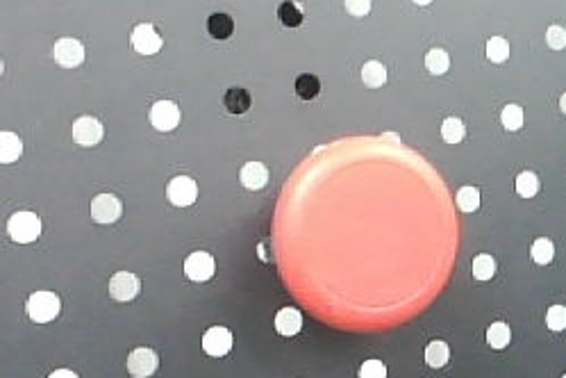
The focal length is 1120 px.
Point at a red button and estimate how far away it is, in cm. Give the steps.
Position in the image: (364, 228)
Edges: (337, 142), (392, 326)
Apparent size = √((392 − 337)² + (326 − 142)²) = 192 px
Physical size ≈ 3.8 cm
Distance = focal length × physical size / apparent size = 1120 × 3.8 / 192 = 22.2 cm
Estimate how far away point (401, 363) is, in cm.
24.2
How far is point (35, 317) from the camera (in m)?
0.22
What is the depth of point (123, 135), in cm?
22.3
